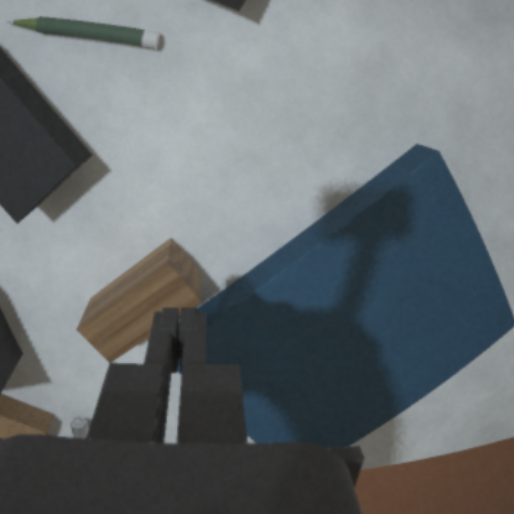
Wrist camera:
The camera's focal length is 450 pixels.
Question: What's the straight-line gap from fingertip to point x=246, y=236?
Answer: About 114 mm.

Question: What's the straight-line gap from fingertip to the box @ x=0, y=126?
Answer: About 146 mm.

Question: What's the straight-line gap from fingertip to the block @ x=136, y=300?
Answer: About 72 mm.

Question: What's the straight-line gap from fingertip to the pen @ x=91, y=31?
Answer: About 172 mm.

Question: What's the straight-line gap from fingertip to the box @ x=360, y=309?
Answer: About 139 mm.

